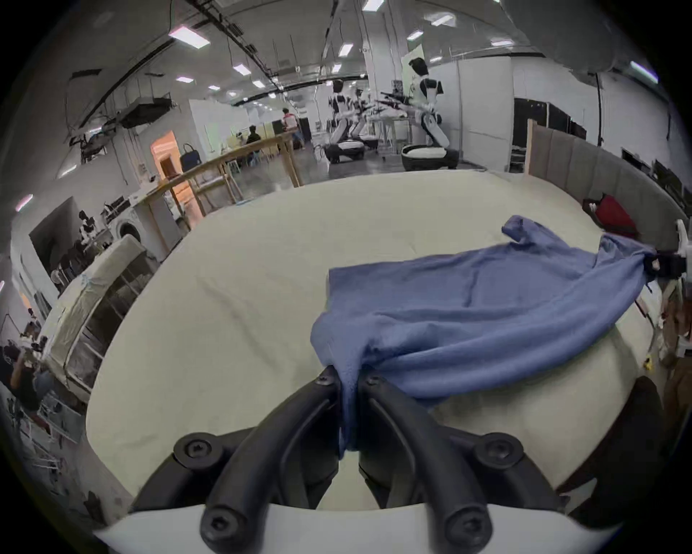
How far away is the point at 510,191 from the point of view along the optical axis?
64.8 cm

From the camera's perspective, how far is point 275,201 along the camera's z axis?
2.705 ft

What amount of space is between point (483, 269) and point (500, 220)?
301mm

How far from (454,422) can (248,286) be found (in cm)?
44.2

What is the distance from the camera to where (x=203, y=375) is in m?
0.262

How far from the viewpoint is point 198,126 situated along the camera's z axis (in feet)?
12.733

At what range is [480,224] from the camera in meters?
0.475

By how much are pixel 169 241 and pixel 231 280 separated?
226.2 cm

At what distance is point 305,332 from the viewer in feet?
1.014

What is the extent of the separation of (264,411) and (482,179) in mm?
1142

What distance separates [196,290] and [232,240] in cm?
23.7

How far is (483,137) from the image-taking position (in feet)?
6.600

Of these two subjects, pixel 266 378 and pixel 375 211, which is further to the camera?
pixel 375 211

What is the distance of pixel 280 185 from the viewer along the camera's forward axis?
2.935 metres

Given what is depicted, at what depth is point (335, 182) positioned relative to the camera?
0.897m

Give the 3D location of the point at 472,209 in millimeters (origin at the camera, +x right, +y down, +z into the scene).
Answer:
(396, -214, 545)

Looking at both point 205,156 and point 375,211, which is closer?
point 375,211

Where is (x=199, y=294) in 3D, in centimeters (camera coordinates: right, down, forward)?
(-36.3, 4.2, 42.3)

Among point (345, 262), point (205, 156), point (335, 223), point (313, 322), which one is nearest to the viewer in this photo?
point (313, 322)

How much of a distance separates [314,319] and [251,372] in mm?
131

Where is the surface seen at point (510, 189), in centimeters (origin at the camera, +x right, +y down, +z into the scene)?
(74.0, -39.9, 67.0)

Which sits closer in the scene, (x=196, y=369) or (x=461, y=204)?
(x=196, y=369)

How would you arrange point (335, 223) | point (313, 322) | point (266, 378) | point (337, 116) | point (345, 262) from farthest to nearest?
point (337, 116), point (335, 223), point (345, 262), point (313, 322), point (266, 378)
